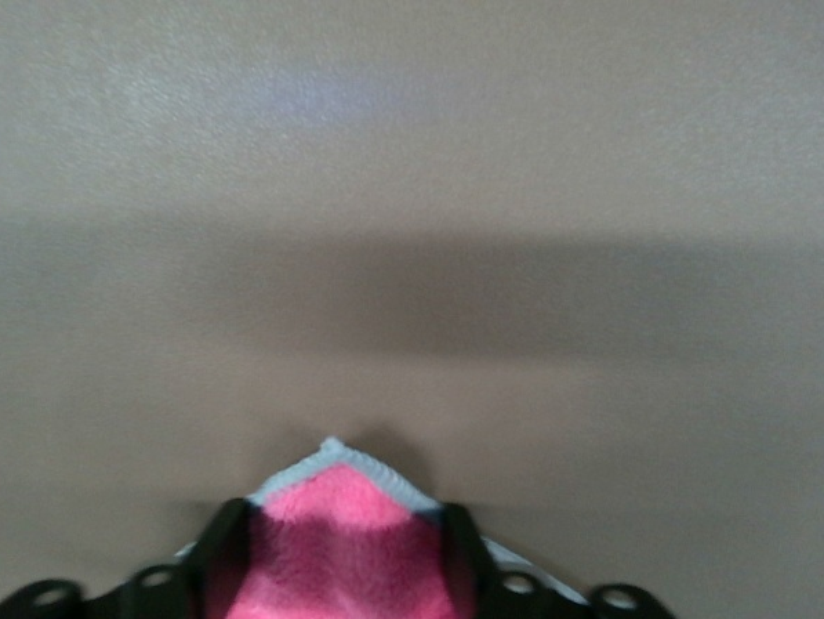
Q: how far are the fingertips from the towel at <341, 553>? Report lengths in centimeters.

2.7 cm

